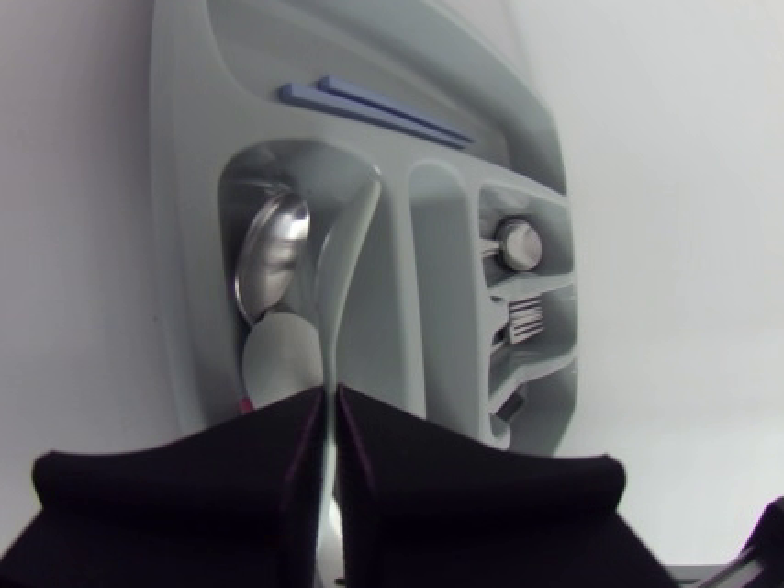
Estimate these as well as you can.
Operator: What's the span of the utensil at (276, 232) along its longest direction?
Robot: Around 3.7 cm long.
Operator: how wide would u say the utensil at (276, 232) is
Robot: Around 1.5 cm across.
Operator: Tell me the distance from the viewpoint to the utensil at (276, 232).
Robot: It's 11.0 cm away.
